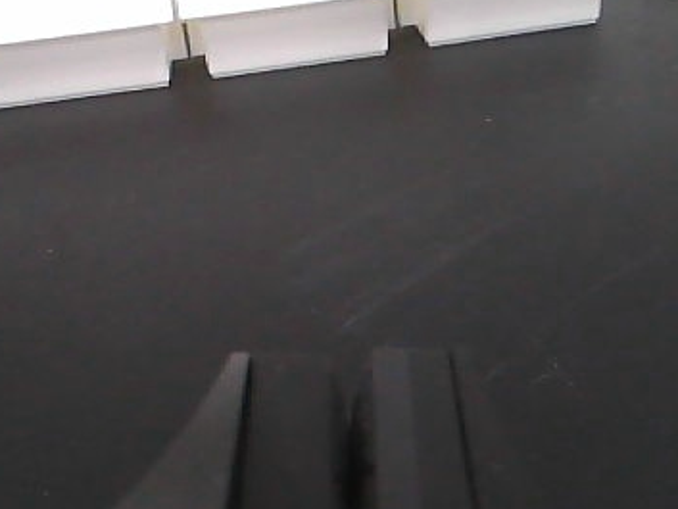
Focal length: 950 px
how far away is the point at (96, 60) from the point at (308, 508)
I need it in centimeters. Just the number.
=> 60
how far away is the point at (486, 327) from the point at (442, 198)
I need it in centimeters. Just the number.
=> 11
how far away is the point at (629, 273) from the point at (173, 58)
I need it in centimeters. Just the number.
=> 40
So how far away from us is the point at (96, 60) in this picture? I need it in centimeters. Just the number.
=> 64
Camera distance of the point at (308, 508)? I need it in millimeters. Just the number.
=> 89
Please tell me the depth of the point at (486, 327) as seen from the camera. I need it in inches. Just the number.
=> 16
